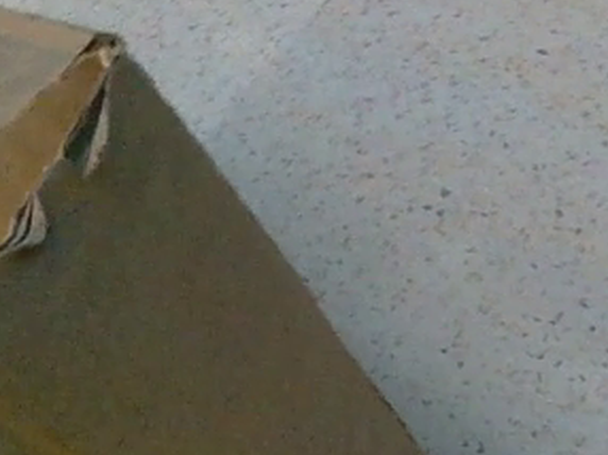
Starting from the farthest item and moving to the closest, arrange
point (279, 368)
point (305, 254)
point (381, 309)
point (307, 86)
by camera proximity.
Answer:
point (307, 86), point (305, 254), point (381, 309), point (279, 368)

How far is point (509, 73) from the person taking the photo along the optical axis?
0.341 m

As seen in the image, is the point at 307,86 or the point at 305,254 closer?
the point at 305,254

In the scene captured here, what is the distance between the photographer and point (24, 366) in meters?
0.080

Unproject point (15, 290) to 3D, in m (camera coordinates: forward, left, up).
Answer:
(0.084, 0.028, -0.006)

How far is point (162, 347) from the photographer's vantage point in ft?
0.328

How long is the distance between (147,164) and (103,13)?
0.438 m

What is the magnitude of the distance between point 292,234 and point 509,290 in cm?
10.4

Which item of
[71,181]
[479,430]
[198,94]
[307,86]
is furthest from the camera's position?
[198,94]

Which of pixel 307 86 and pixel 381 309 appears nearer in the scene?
pixel 381 309

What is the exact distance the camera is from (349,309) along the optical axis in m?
0.326

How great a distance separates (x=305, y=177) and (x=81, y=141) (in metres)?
0.272

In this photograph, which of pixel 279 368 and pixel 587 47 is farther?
pixel 587 47

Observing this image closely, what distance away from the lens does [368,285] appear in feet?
1.073

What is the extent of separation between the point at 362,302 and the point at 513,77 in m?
0.110

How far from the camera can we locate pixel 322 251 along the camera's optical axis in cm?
34.7

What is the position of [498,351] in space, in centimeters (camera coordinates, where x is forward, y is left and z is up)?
(28.5, -6.8, -4.3)

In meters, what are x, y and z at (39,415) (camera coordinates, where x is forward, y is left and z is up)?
(0.079, 0.025, -0.018)

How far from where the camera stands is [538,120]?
12.72 inches

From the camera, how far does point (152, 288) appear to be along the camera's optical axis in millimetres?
103

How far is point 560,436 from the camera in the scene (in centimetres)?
26.0

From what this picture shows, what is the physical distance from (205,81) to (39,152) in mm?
341

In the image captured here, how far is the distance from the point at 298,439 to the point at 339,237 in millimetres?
228
